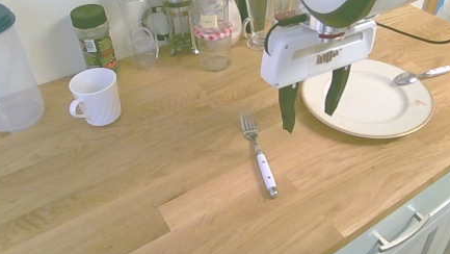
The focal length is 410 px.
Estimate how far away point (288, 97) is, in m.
0.61
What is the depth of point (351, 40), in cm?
61.4
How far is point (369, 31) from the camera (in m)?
0.62
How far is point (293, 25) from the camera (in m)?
0.55
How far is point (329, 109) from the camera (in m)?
0.69
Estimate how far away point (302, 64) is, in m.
0.57
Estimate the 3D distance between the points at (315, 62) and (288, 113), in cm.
9.4
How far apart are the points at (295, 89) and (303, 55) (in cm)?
5.8
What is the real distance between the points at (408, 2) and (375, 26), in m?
0.15
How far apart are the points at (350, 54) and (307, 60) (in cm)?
8.9
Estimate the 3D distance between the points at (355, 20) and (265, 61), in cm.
17.7
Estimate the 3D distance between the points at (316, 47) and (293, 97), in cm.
8.3
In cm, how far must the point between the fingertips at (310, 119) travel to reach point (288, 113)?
6.1
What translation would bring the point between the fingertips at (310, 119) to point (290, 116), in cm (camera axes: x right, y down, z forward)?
-3.7, -0.8, -4.8
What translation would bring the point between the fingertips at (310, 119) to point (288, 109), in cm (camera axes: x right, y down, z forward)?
-4.0, -1.8, -5.0
